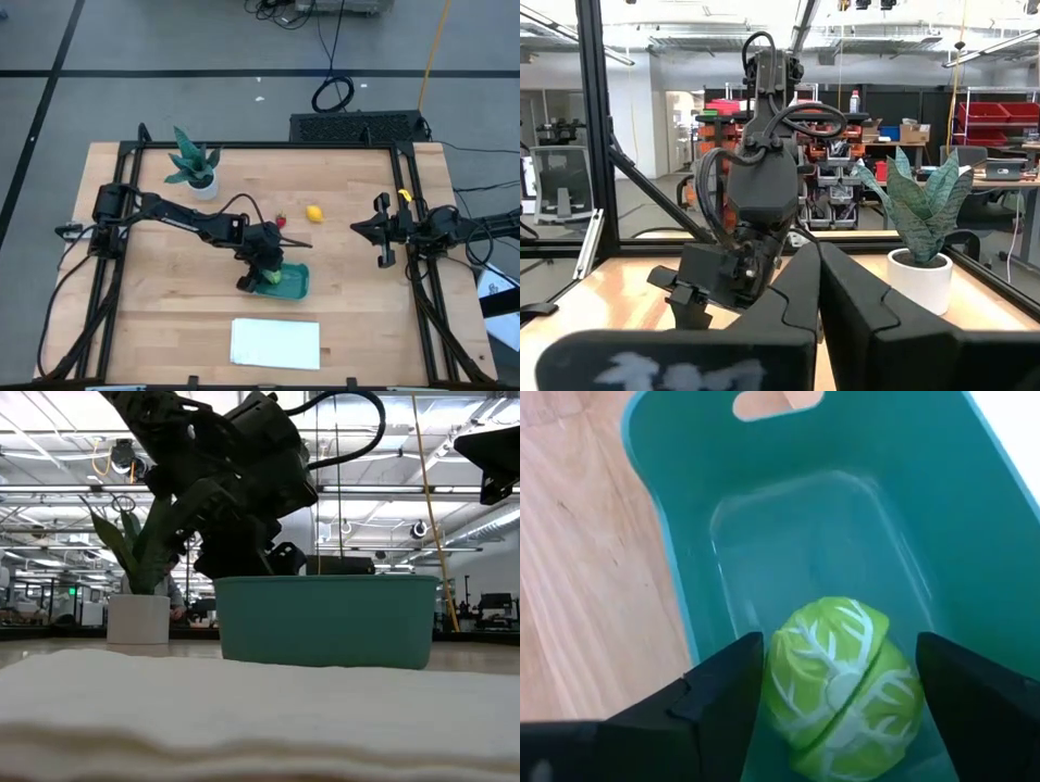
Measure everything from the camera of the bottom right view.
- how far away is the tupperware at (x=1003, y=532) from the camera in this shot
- Approx. 10 cm
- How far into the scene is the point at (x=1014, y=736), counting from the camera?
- Approx. 6 cm
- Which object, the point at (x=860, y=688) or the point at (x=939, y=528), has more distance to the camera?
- The point at (x=939, y=528)
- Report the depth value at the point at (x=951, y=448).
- Approx. 11 cm
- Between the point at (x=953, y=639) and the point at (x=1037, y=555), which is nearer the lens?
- The point at (x=1037, y=555)
